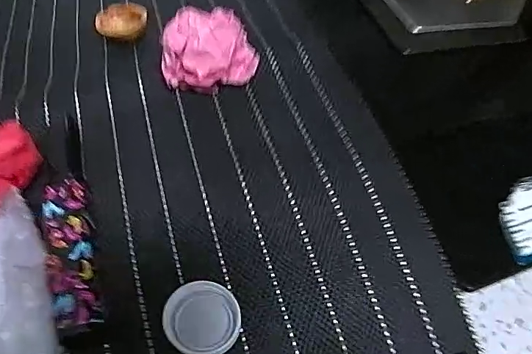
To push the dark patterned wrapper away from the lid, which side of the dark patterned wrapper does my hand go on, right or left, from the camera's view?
Right.
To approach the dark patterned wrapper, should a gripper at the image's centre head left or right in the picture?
Left.
